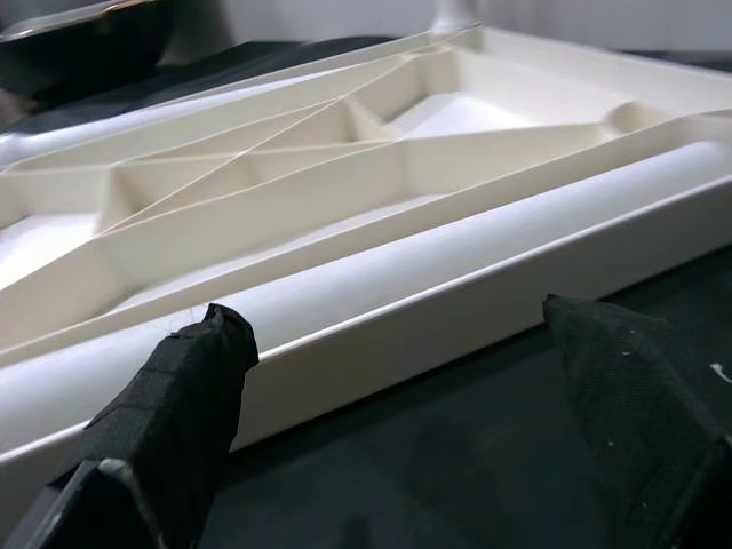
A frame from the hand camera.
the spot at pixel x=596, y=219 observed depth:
6.3 inches
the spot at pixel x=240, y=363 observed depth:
3.8 inches
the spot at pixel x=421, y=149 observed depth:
9.6 inches
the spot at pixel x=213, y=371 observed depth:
3.2 inches
